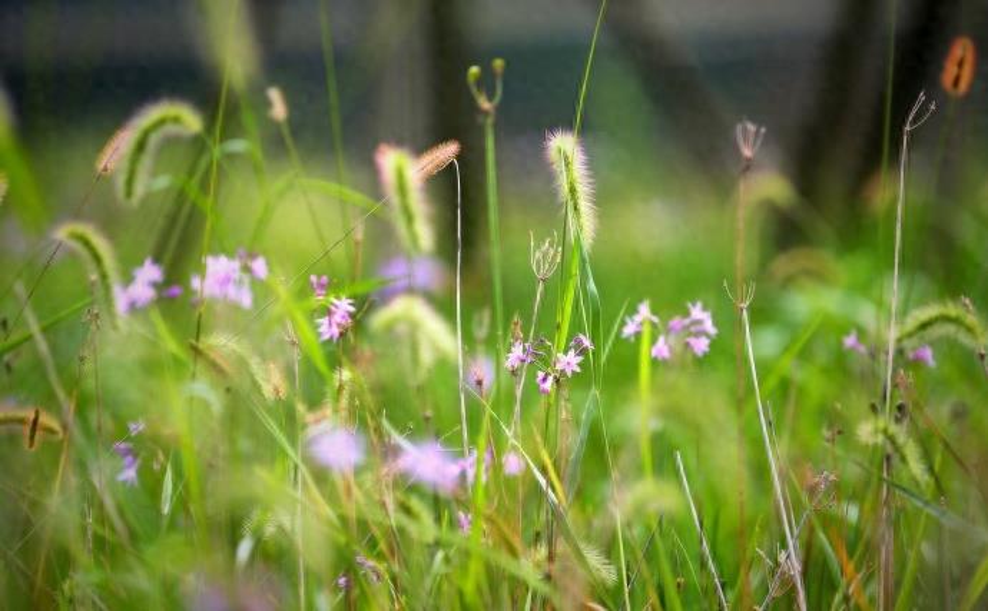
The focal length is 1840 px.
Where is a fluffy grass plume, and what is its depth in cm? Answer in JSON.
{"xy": [573, 182], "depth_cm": 91.3}
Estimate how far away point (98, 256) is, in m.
0.982
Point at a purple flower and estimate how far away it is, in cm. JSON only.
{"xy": [430, 467], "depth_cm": 90.0}
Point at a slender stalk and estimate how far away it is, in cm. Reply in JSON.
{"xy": [458, 314], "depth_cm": 89.9}
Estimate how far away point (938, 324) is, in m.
0.986
